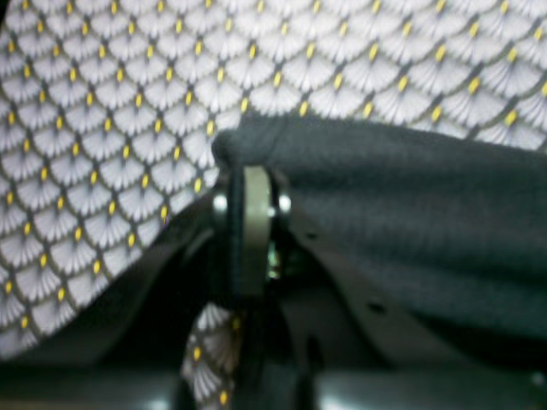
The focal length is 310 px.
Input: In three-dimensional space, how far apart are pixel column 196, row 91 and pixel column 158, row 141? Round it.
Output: 0.04 m
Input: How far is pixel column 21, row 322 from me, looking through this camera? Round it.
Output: 0.18 m
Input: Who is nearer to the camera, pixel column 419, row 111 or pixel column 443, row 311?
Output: pixel column 443, row 311
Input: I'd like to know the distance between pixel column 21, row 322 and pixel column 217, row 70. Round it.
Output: 0.21 m
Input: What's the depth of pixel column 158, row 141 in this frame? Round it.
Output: 0.20 m
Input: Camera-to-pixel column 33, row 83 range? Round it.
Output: 0.22 m
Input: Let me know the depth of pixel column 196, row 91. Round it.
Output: 0.21 m
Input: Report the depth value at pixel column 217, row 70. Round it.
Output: 0.21 m
